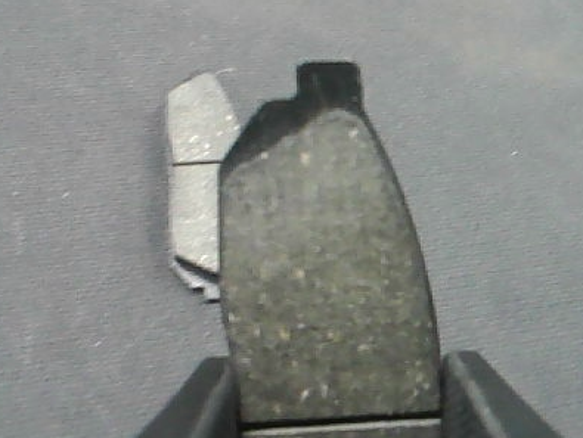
[INFO] estimated depth of pixel (582, 426): 0.31 m
[INFO] distance from pixel (416, 329) to pixel (160, 182): 0.24 m
[INFO] farthest of pixel (158, 190) and pixel (416, 329): pixel (158, 190)
[INFO] pixel (152, 192) observed depth: 0.34 m
[INFO] pixel (509, 89) depth (from camera): 0.38 m
[INFO] Distance (pixel (152, 192), pixel (582, 426)): 0.21 m
[INFO] distance from camera to pixel (478, 210): 0.35 m
[INFO] est. distance pixel (478, 210) to pixel (509, 89): 0.08 m
